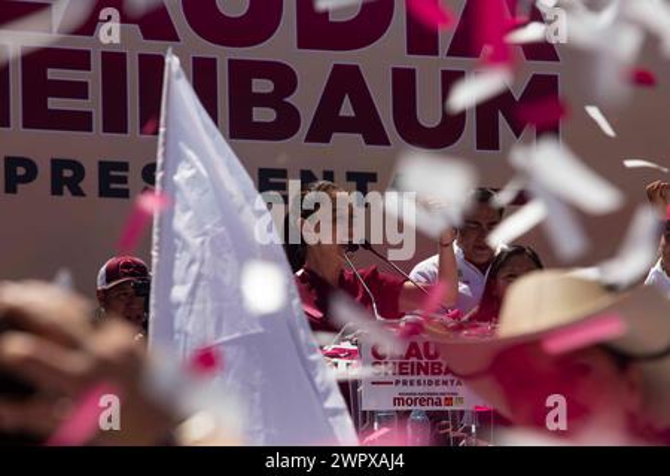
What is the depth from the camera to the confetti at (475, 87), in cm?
910.1
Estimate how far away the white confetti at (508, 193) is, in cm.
844.4
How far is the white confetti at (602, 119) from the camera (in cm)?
928.3
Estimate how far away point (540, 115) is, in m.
9.002
